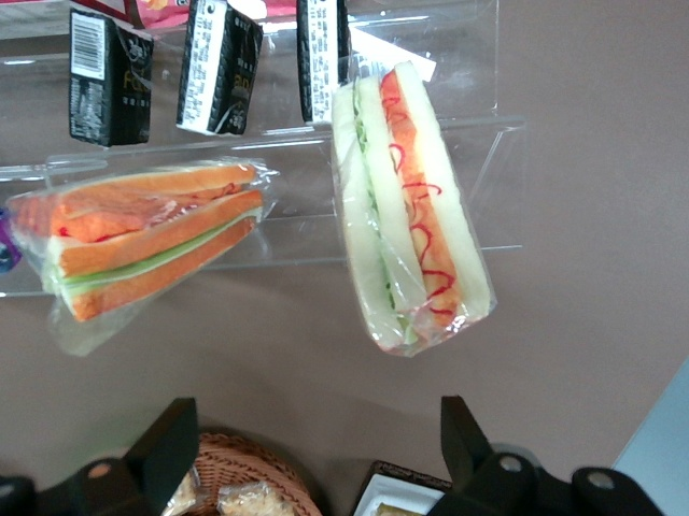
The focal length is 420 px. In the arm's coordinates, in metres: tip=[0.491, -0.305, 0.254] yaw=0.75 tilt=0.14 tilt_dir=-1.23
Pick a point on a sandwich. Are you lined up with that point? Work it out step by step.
Sandwich: pixel (417, 268)
Going straight down, the gripper lands at: (354, 245)
Error right in the image ≈ 0.035 m
Error up in the image ≈ 0.045 m, after correcting for the viewing angle (in raw pixels, the point is below the landing spot)
Image right, in the arm's axes = (cos(yaw), sin(yaw)) = (cos(0.75), sin(0.75)) = (0.732, 0.682)
Image up, in the arm's axes = (-sin(yaw), cos(yaw)) = (-0.682, 0.732)
Move = error right × image right + error up × image up = 0.035 × (0.732, 0.682) + 0.045 × (-0.682, 0.732) = (-0.005, 0.057) m
Target = tip + move = (0.491, -0.305) + (-0.005, 0.057) = (0.486, -0.248) m
Distance to move = √((-0.005)² + 0.057²) = 0.057 m
Lined up (within 0.02 m)? 0.057 ≥ 0.02, so no
